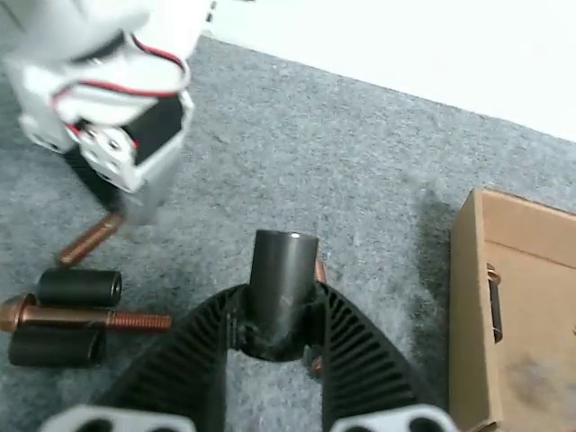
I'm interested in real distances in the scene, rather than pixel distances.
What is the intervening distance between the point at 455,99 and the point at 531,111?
0.247ft

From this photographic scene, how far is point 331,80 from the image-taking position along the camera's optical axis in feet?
1.353

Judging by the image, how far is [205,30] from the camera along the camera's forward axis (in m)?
0.426

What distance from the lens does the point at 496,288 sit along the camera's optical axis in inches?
9.77

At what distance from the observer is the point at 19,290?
0.657 ft

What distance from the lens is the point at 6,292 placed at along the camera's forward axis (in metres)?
0.198

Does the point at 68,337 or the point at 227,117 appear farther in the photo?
the point at 227,117

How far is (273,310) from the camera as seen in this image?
0.112m

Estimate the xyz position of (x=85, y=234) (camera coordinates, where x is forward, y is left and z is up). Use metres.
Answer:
(0.216, 0.113, -0.010)

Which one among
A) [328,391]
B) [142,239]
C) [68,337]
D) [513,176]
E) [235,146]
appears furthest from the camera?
[513,176]

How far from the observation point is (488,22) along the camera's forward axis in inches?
14.47

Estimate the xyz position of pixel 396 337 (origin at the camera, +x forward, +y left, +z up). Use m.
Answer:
(0.221, -0.053, -0.066)

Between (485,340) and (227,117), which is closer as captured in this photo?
(485,340)

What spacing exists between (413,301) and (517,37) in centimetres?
28.2

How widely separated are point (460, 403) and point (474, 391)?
1.4cm

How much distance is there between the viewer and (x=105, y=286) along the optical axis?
0.651 feet

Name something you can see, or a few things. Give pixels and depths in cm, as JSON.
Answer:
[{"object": "bolt", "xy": [85, 317], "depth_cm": 18.8}, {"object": "black sleeve", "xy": [283, 261], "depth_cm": 11.3}]

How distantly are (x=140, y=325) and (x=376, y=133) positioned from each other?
0.253 meters
